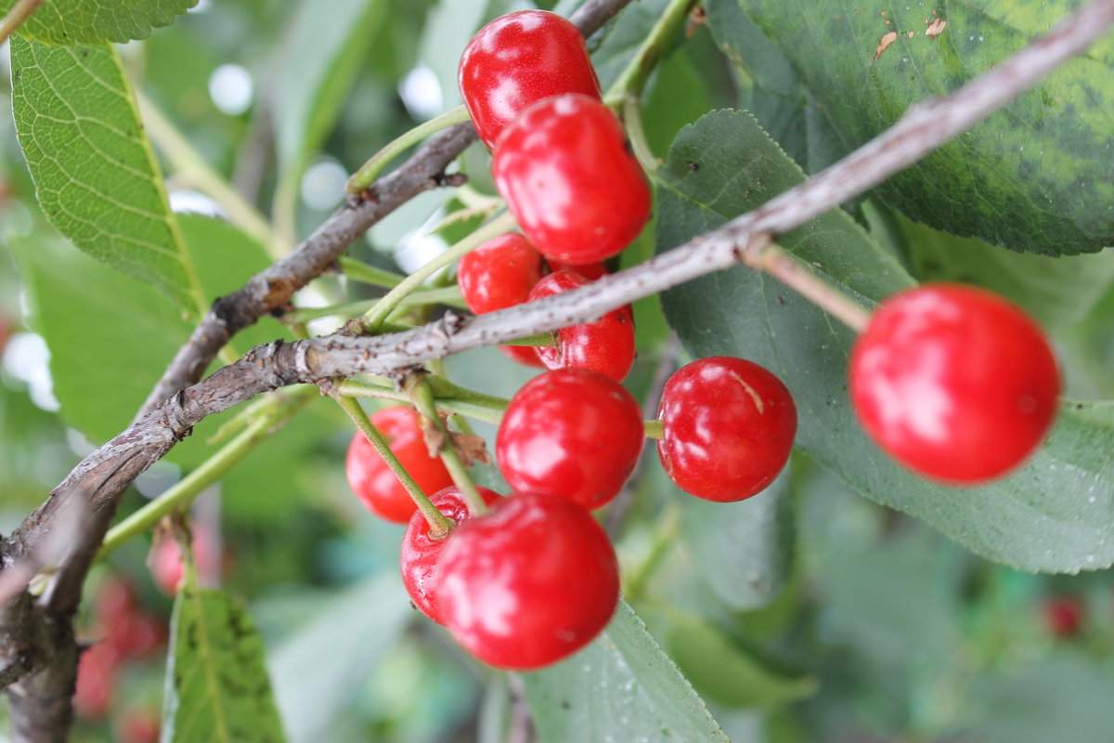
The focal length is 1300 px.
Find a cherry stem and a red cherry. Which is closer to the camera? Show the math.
Cherry stem: pixel (211, 467), depth ≈ 14.7 cm
Red cherry: pixel (954, 382), depth ≈ 8.0 cm
Depths: 8.0 < 14.7
Closer: red cherry
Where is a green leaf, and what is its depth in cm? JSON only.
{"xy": [98, 163], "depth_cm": 14.0}
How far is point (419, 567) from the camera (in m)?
0.11
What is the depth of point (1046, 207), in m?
0.12
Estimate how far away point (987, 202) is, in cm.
11.9
